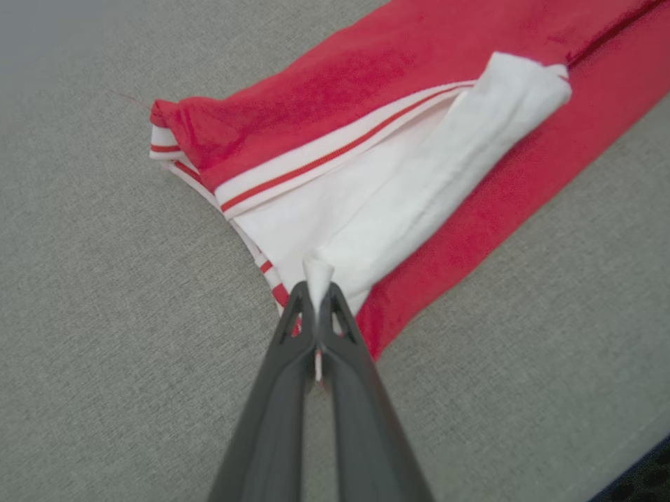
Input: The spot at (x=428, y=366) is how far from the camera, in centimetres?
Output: 15 cm
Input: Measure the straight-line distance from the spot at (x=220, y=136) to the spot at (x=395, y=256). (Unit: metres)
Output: 0.10 m
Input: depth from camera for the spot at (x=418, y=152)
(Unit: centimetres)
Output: 14 cm
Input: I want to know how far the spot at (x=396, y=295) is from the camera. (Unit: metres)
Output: 0.15 m
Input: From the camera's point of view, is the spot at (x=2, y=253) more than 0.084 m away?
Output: Yes
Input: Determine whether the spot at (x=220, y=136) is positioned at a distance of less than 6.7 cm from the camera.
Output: No
